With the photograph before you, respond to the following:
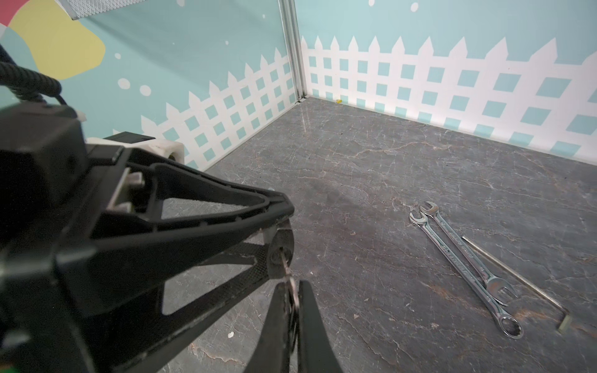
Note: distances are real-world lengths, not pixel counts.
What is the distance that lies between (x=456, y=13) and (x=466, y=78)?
0.381ft

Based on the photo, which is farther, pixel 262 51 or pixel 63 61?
pixel 262 51

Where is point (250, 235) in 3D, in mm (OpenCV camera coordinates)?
(-19, 23, 89)

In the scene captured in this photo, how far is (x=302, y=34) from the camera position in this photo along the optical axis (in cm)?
65.3

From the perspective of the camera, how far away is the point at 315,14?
0.58m

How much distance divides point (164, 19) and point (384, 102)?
1.826 ft

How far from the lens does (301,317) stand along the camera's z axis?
72mm

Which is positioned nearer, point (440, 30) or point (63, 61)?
point (63, 61)

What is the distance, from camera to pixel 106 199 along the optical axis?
0.210 feet

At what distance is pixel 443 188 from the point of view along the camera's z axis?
36.7cm

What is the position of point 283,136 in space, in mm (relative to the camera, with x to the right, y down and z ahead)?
(-29, -110, 581)

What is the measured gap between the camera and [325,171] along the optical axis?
1.487ft

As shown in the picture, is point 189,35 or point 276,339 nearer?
point 276,339

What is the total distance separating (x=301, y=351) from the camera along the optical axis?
0.198 ft

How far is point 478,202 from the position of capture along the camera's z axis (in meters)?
0.34

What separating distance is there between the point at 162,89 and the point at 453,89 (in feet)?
2.14

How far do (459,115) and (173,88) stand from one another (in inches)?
26.22
